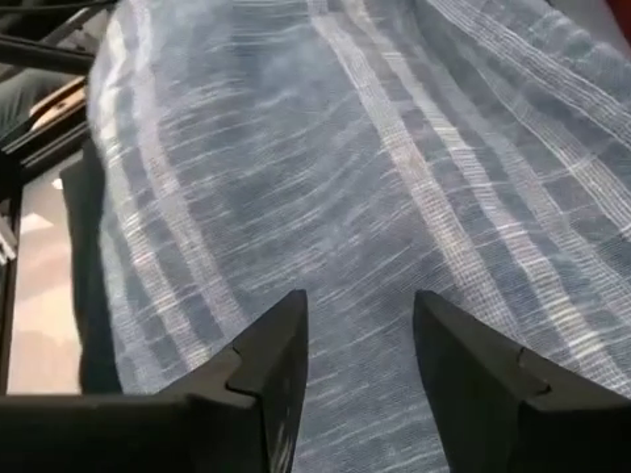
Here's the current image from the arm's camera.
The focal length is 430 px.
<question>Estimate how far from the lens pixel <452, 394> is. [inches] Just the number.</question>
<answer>3.1</answer>
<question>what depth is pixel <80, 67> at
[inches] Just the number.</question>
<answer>18.0</answer>
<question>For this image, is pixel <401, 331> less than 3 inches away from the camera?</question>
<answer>nope</answer>
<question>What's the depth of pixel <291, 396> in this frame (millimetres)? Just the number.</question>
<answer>79</answer>
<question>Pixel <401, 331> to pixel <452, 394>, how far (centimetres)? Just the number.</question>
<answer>6.1</answer>
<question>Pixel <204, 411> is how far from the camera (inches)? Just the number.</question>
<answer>1.5</answer>
